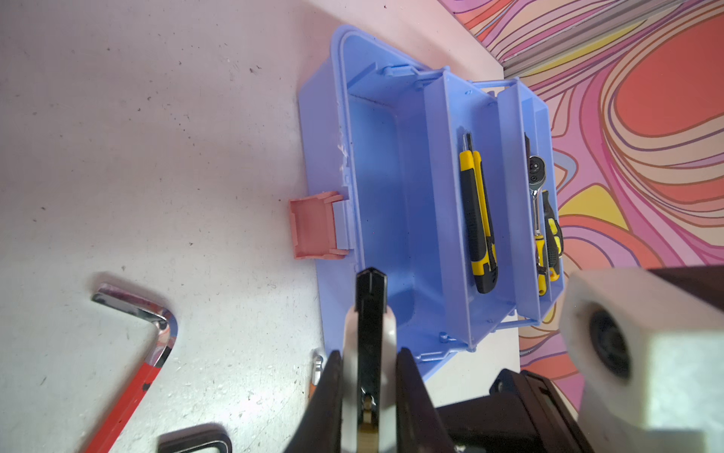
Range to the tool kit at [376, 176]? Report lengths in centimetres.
29.0 cm.

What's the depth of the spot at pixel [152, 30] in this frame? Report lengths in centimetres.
16.6 cm.

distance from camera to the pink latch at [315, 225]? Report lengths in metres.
0.202 m.

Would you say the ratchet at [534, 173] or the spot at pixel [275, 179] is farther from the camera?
The ratchet at [534, 173].

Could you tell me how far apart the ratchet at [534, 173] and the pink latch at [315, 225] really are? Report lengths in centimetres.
24.8 cm.

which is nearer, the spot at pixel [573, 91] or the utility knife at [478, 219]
The utility knife at [478, 219].

